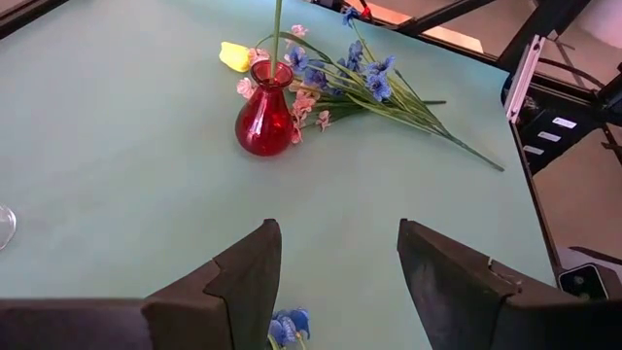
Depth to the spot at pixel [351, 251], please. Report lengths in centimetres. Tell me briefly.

I'd say 32.9 centimetres.

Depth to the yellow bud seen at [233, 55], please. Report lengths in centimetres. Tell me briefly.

I'd say 43.9 centimetres.

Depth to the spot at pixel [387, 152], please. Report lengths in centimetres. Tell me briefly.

I'd say 42.8 centimetres.

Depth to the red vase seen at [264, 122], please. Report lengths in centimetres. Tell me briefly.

I'd say 34.2 centimetres.

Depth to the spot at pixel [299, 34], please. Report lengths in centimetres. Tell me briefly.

I'd say 40.3 centimetres.

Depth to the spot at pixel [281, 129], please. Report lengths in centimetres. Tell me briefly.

I'd say 35.6 centimetres.

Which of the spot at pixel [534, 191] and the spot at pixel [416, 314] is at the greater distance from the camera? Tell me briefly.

The spot at pixel [534, 191] is farther.

